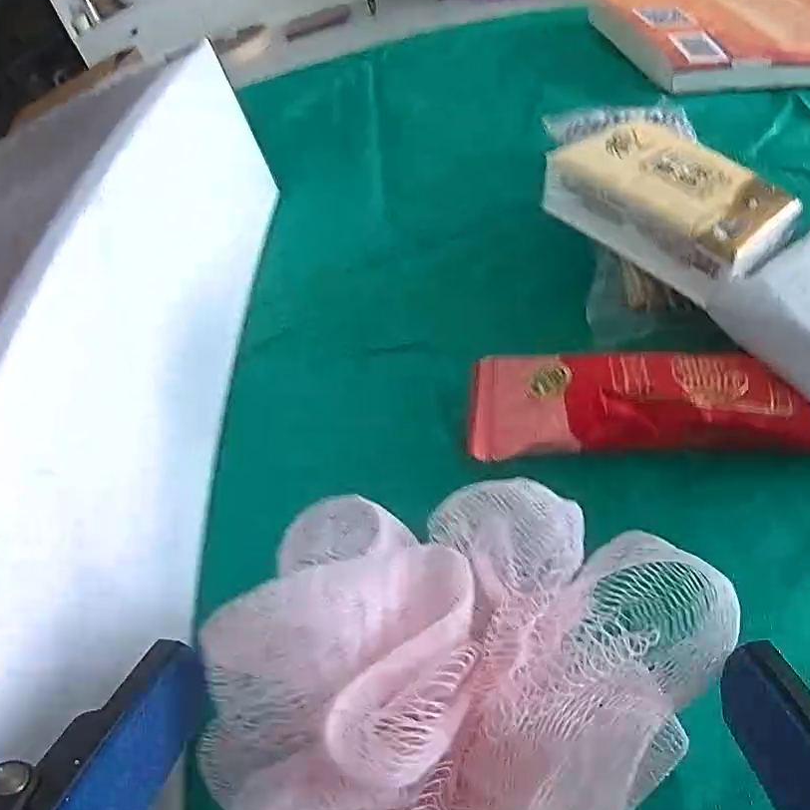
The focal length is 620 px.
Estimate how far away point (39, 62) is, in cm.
188.7
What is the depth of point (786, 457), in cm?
16.6
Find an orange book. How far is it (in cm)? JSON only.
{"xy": [697, 38], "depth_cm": 27.0}
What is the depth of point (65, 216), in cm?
13.8
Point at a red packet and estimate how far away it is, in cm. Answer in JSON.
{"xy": [636, 398], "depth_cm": 15.8}
